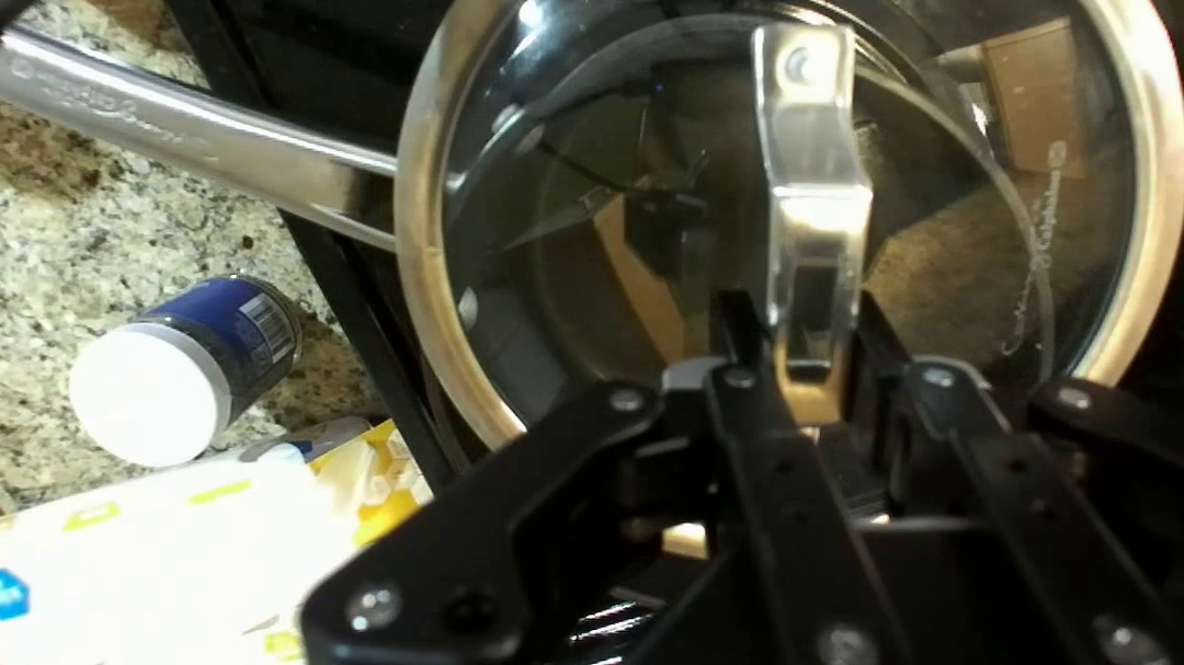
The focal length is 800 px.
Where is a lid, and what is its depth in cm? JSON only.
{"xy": [149, 389], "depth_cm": 34.8}
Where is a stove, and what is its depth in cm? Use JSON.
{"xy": [305, 16], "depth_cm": 32.4}
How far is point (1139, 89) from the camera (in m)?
0.17
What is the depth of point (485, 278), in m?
0.20
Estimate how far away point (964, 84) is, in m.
0.19
